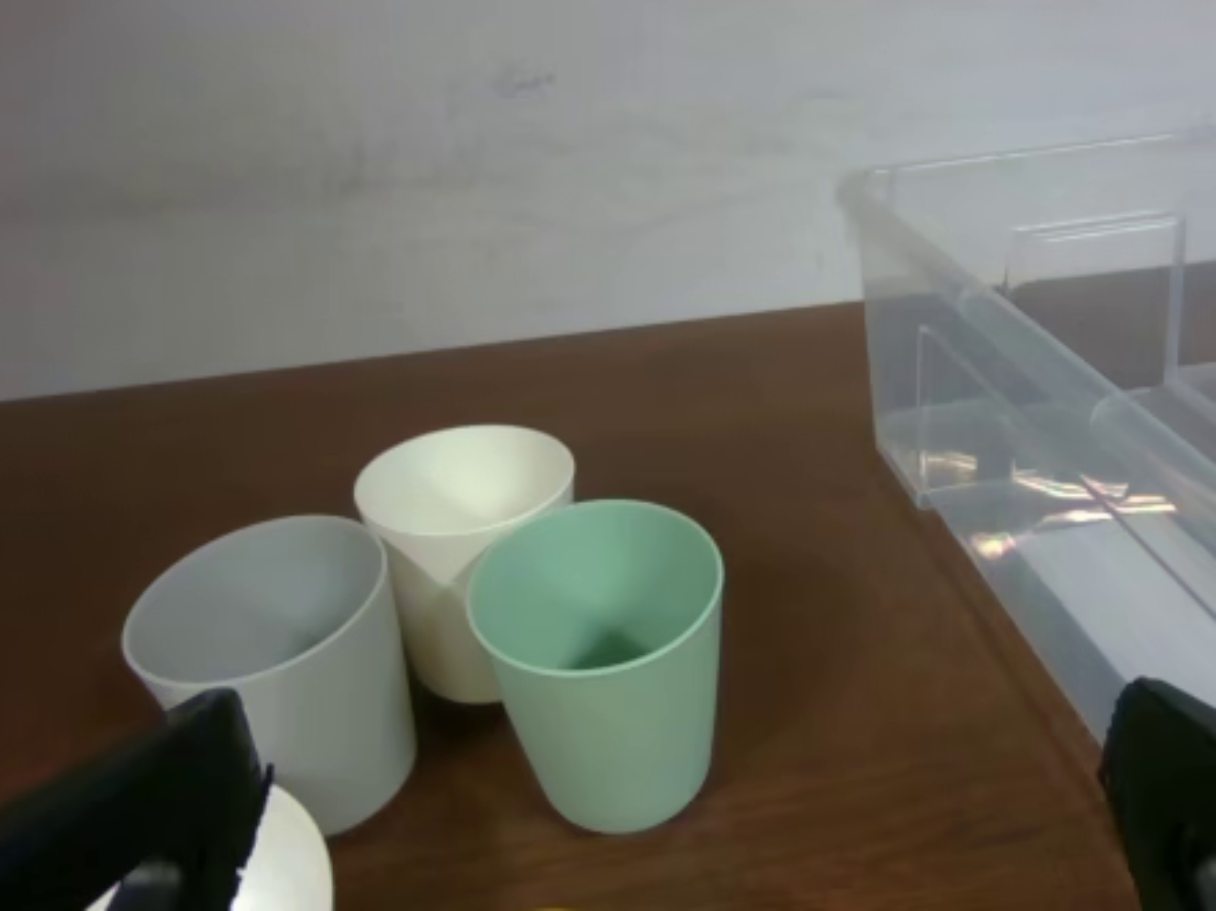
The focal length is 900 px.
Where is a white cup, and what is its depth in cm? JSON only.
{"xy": [264, 618], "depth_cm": 30.5}
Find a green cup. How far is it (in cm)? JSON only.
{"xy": [599, 580], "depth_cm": 30.5}
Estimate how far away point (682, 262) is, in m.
0.622
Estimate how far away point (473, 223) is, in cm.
59.5
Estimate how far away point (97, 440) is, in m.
0.553
